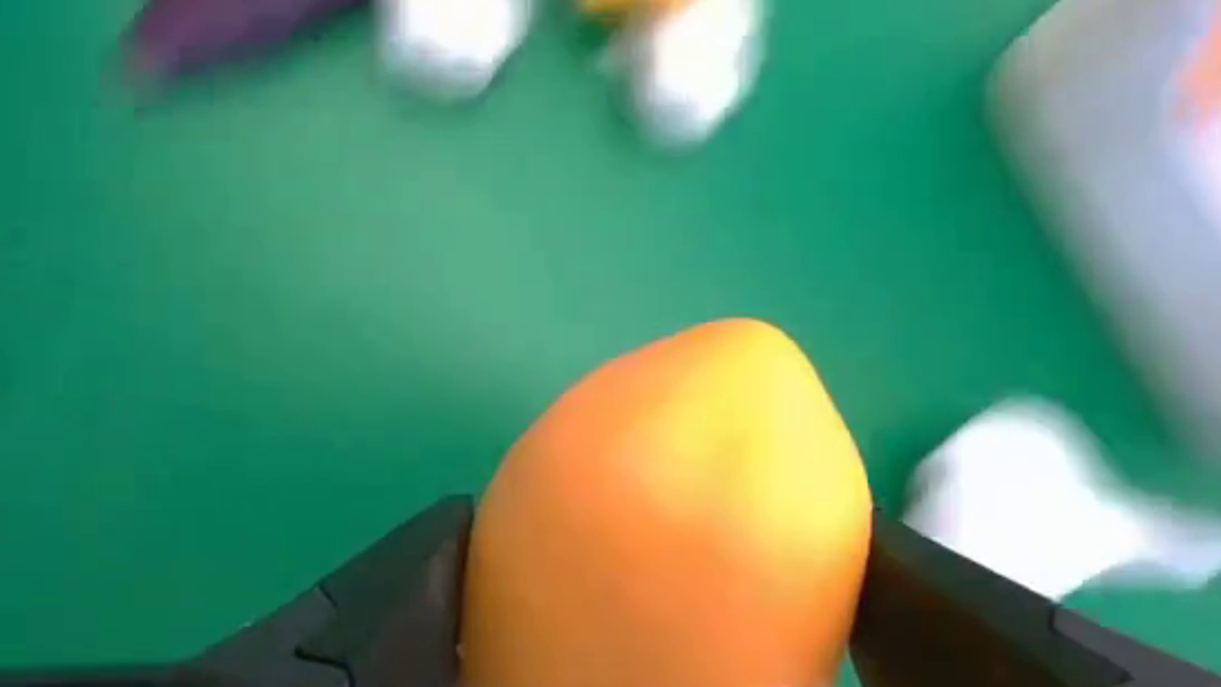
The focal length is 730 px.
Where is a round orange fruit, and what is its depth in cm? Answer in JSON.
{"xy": [676, 513], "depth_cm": 8.0}
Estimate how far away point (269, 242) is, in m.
0.195
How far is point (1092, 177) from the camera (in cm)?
22.8
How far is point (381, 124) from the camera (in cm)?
20.2
